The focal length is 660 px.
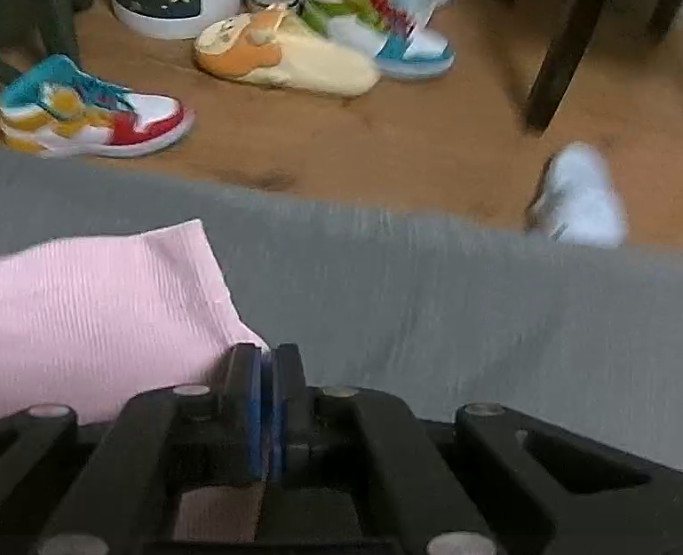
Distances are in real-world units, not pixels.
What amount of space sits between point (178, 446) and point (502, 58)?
105.0 centimetres

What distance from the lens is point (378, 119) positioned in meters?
0.894

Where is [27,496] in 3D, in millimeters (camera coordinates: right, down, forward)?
(-36, 27, 69)

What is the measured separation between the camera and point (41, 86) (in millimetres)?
686

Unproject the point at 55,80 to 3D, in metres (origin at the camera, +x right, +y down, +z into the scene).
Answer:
(-0.331, -0.226, 0.699)

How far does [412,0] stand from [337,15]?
0.472 ft

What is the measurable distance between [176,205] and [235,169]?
2.071ft

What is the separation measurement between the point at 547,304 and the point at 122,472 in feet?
0.468

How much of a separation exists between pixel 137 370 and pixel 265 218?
0.243 feet

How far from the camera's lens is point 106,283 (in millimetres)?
149

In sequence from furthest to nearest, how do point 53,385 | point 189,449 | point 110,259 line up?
point 110,259, point 53,385, point 189,449

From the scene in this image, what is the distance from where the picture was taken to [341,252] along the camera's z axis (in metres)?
0.189

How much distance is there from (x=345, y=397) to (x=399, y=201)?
73.8 centimetres

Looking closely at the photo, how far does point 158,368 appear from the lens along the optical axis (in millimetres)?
131

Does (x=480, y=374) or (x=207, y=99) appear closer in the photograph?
(x=480, y=374)

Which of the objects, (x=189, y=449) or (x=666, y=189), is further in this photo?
(x=666, y=189)

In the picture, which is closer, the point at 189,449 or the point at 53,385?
the point at 189,449

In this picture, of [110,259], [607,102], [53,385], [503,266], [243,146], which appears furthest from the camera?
[607,102]

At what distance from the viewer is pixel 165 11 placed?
0.863m

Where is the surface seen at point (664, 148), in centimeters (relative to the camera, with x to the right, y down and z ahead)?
(53.1, -19.5, 98.2)

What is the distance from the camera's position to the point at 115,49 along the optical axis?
886 mm

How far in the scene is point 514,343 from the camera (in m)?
0.179

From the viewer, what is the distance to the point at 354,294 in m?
0.182
